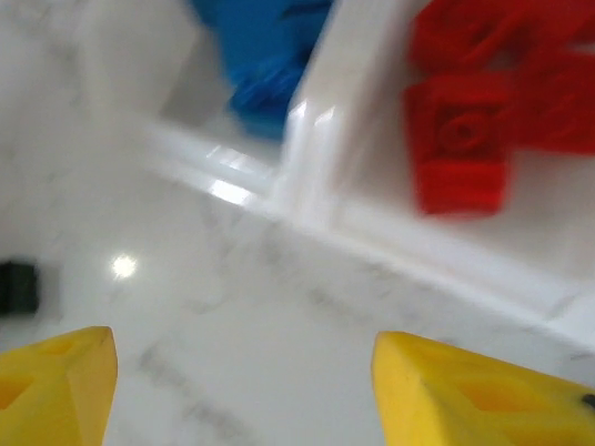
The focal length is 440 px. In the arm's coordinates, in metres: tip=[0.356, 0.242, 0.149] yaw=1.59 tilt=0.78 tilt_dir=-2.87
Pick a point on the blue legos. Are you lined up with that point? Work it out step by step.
Blue legos: at (270, 19)
Going straight down, the gripper lands at: (310, 338)
Offset right in the image ≈ -0.004 m
Offset up in the image ≈ 0.132 m
Image right, in the arm's axes = (cos(yaw), sin(yaw)) = (cos(1.59), sin(1.59)) = (-0.019, 1.000)
Image up, in the arm's axes = (-sin(yaw), cos(yaw)) = (-1.000, -0.019)
Move = offset right · image right + offset up · image up = -0.004 · (-0.019, 1.000) + 0.132 · (-1.000, -0.019) = (-0.132, -0.007) m
Goal = tip + move = (0.356, 0.242) + (-0.132, -0.007) = (0.224, 0.235) m
Length of the move = √((-0.132)² + (-0.007)²) = 0.132 m
Lined up (within 0.02 m)? 0.132 ≥ 0.02, so no
